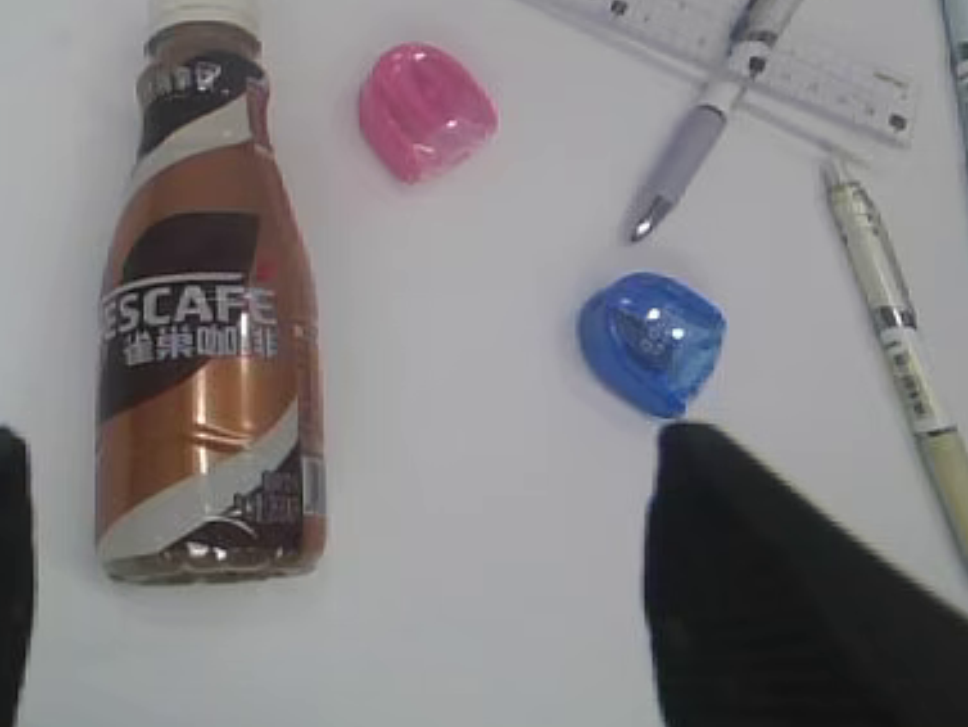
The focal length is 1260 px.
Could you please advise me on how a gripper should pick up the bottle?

Grip it gently around the middle of its body, firmly enough that it doesn't slip but without squashing the plastic.

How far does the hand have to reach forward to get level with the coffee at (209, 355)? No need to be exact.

17 centimeters

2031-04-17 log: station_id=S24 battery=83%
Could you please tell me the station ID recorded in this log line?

The station ID recorded is S24.

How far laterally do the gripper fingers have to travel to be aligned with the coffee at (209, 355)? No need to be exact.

3 centimeters to the left

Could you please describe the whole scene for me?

A bottled Nescafé coffee drink lies on a plain white surface, with a pink object and a blue object, both small, glossy and rounded, nearby. Two pens and a clear ruler are on the right side. The dark fingers of a gripper show at the left edge and lower right.

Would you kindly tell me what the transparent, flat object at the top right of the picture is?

A clear plastic ruler.

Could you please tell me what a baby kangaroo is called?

A baby kangaroo is called a joey.

